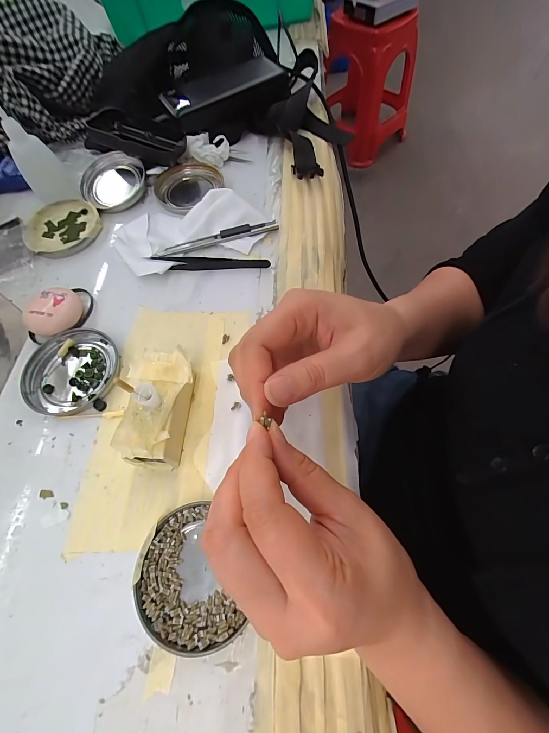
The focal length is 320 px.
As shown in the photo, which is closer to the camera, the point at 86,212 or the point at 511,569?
the point at 511,569

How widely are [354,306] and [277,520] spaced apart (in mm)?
128

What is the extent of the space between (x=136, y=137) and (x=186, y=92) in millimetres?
100

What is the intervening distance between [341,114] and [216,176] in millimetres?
1956

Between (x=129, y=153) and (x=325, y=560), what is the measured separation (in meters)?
0.444

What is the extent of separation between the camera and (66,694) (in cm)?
18.4

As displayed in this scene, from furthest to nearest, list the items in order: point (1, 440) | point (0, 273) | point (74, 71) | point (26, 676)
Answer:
point (74, 71) → point (0, 273) → point (1, 440) → point (26, 676)

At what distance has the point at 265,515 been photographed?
121 millimetres

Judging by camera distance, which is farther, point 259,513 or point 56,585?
point 56,585

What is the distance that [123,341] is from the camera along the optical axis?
0.287m

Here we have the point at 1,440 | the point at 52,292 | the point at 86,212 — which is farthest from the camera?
the point at 86,212

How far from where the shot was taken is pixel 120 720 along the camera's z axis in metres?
0.178

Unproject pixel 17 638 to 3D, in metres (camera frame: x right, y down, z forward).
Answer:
(-0.160, 0.169, 0.197)

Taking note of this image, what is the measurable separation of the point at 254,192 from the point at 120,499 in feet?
1.097

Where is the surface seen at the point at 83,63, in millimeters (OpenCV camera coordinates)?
(-256, -405, 424)

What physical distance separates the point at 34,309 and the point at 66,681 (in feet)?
0.881

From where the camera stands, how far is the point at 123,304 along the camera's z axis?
12.11 inches

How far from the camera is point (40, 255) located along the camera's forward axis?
0.335 metres

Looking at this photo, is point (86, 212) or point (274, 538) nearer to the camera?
point (274, 538)

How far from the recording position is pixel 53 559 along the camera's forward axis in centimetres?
21.5

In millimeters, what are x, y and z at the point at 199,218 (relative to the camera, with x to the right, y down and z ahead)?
(-79, -156, 334)

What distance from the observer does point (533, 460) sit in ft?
0.558

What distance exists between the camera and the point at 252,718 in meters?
0.175
